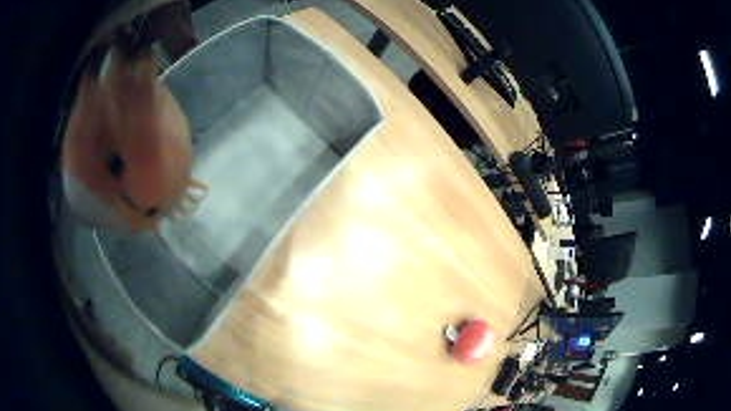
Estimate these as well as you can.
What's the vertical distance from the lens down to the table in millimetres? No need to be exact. The camera is at 336 mm.
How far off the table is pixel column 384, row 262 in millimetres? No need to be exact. It's 0 mm up.
